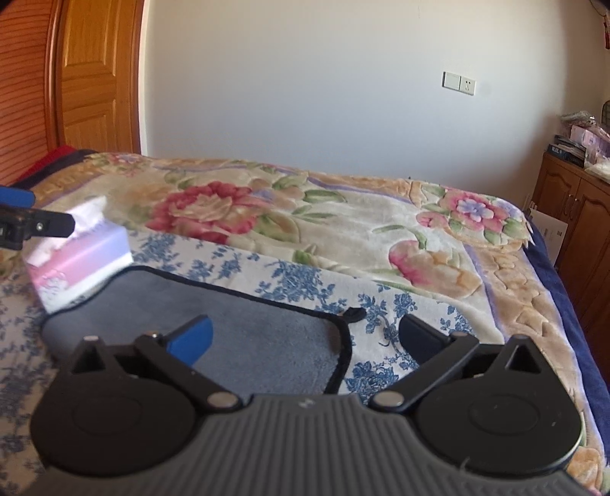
Point x=165, y=302 is how far from the camera? Measure in cm. Reply in plain English. Answer: The camera is 25.9 cm from point x=165, y=302.
Point x=352, y=10 or point x=128, y=400, which one's closer? Reply in plain English. Answer: Point x=128, y=400 is nearer the lens.
i need the depth for point x=216, y=165
Measure in cm. Reply in plain English. Answer: Depth: 70.1 cm.
Given 60 cm, is point x=285, y=122 nearer the camera than that? Answer: no
For the log: distance between point x=352, y=10 and point x=165, y=302? Measure in cm. Reply in plain English. Answer: Straight line: 136.7 cm.
Find out if point x=478, y=102 is farther than 58 cm from the camera Answer: yes
